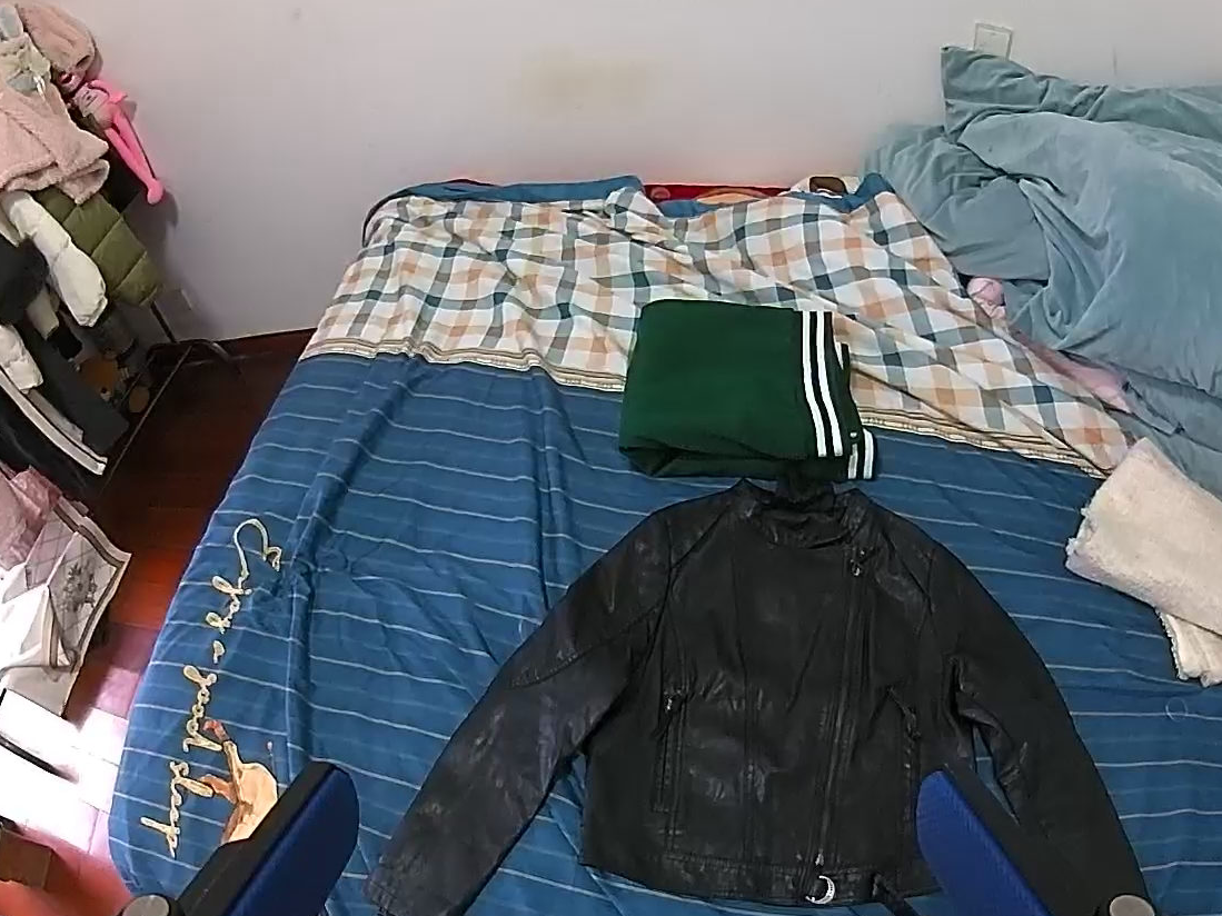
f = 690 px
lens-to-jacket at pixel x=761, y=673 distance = 0.671 m
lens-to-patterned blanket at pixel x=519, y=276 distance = 1.057 m
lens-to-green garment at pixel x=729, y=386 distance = 0.808 m
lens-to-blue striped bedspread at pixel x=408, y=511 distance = 0.824 m
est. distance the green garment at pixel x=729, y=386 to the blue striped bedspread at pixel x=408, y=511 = 0.426 m
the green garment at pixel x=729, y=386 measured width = 0.277 m
